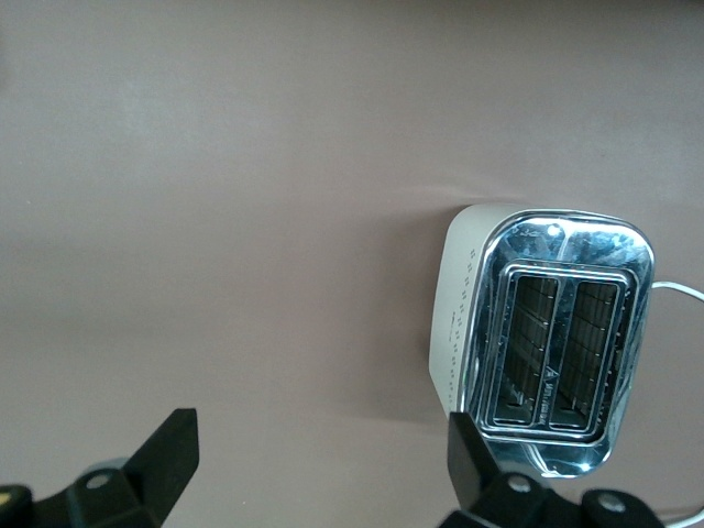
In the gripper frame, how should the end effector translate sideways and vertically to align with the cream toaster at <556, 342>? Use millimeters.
The gripper should go 189 mm to the right and 32 mm down.
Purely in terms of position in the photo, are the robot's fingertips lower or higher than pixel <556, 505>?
In the photo, the robot's fingertips appear higher than pixel <556, 505>.
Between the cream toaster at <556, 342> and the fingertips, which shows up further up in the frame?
The cream toaster at <556, 342> is further up in the frame.
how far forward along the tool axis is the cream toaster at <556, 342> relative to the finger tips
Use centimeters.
20.4 cm from the fingertips.
